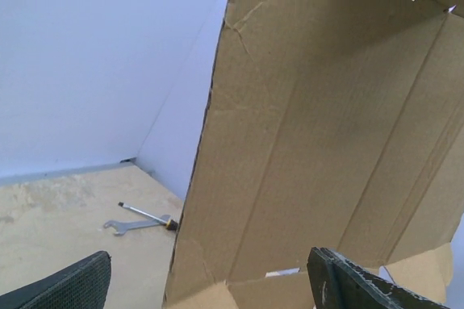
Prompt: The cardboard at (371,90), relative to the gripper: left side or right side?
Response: Confirmed: right.

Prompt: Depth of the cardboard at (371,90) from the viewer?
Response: Estimated at 18.7cm.

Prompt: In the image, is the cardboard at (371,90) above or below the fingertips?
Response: In the image, the cardboard at (371,90) is above the fingertips.

